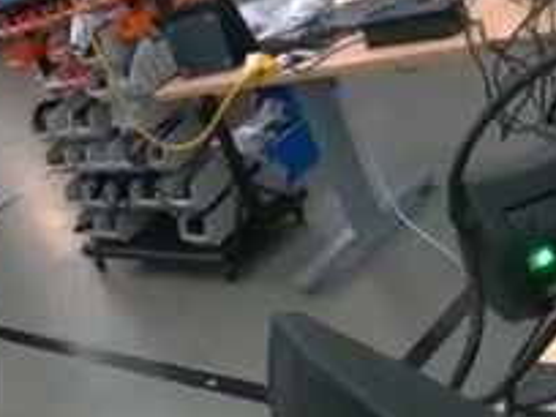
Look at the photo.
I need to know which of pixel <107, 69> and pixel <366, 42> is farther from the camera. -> pixel <107, 69>
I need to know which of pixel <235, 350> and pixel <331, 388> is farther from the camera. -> pixel <235, 350>
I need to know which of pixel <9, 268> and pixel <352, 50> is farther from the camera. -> pixel <9, 268>
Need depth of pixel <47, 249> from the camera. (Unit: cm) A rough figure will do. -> 428 cm
